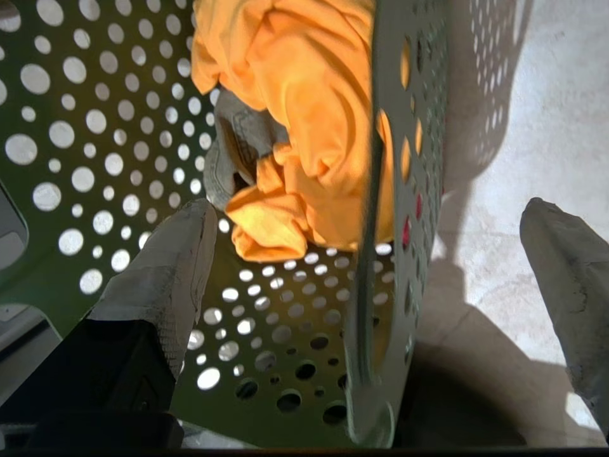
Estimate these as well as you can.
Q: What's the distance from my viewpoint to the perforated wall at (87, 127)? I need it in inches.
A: 13.6 inches
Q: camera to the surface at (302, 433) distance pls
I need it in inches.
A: 11.8 inches
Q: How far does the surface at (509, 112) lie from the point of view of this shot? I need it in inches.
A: 16.4 inches
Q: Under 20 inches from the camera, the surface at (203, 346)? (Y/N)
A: Y
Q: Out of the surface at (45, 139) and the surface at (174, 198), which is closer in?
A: the surface at (45, 139)
